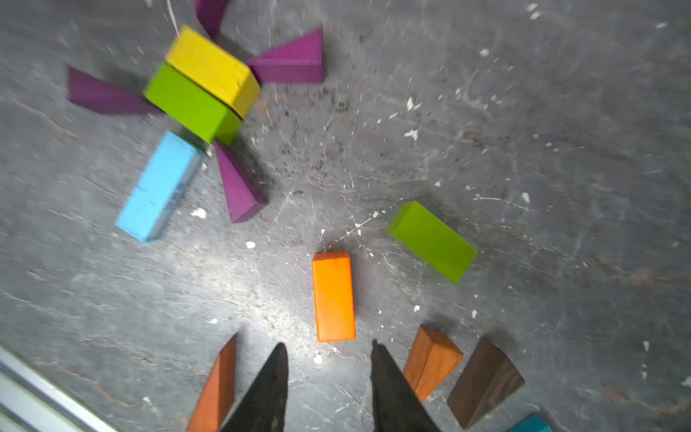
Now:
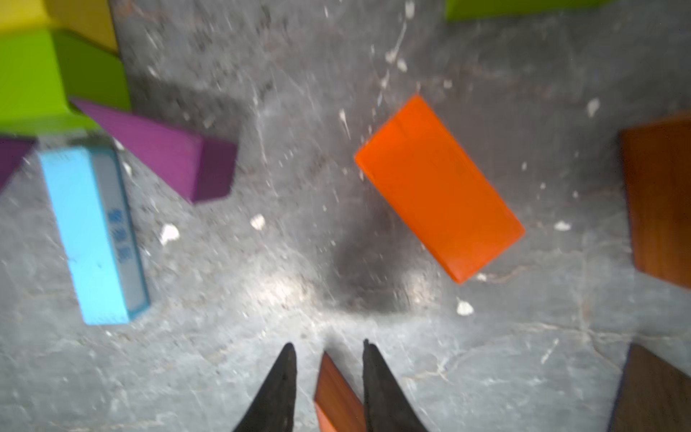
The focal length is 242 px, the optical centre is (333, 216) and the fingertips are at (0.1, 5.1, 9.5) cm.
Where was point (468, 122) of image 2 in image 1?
[370, 276]
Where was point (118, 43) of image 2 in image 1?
[246, 116]
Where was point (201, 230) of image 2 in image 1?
[218, 225]
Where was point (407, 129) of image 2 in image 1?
[337, 265]
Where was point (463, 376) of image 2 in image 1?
[296, 395]
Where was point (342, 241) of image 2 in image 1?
[284, 285]
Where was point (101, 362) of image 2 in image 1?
[94, 247]
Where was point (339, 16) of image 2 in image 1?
[348, 192]
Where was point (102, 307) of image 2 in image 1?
[134, 224]
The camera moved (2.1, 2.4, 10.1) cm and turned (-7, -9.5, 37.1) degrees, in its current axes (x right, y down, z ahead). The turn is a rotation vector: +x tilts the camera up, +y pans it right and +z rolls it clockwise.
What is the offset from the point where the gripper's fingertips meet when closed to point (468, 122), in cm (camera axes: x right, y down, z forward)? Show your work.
In image 1: (370, 276)
Lens distortion: small, but non-square pixels can throw off triangulation
Depth ≈ 10.7 cm
Right of the camera ≈ 6.0 cm
Down from the camera ≈ -3.9 cm
Offset = (right, down, depth) − fingertips = (6.0, -3.9, 10.7) − (0.1, 5.1, 9.5) = (5.9, -9.0, 1.2) cm
If I closed now, would that point be between the fingertips? no
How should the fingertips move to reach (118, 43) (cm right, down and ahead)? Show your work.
In image 1: (246, 116)
Lens distortion: small
Without the rotation = (246, 116) rotated by (7, 9.5, -37.1) degrees = (234, 150)
Disparity in x = 234 − 118 = 116 px
Pixels from centre = 234 − 333 = -99 px
Depth = (focal length × move right − pixels from centre × move ahead) ÷ disparity = (242 × 2.1 − (-99) × 10.1) ÷ 116 = (508.2 − (-999.9)) ÷ 116 = 1508.1 ÷ 116 = 13.0 cm
Right of the camera ≈ -11.5 cm
Down from the camera ≈ -8.7 cm
Offset = (right, down, depth) − fingertips = (-11.5, -8.7, 13.0) − (0.1, 5.1, 9.5) = (-11.6, -13.8, 3.5) cm
If I closed now, would that point be between the fingertips? no
